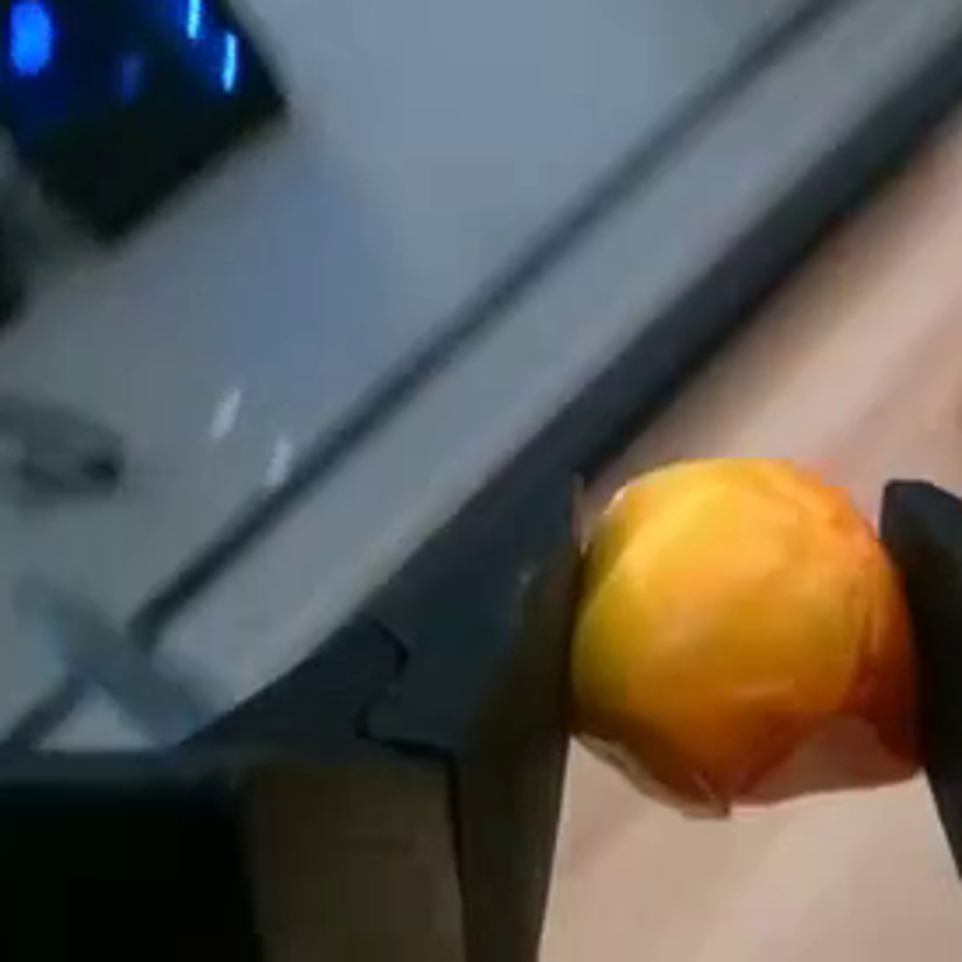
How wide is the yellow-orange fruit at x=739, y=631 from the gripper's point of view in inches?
1.1 inches.

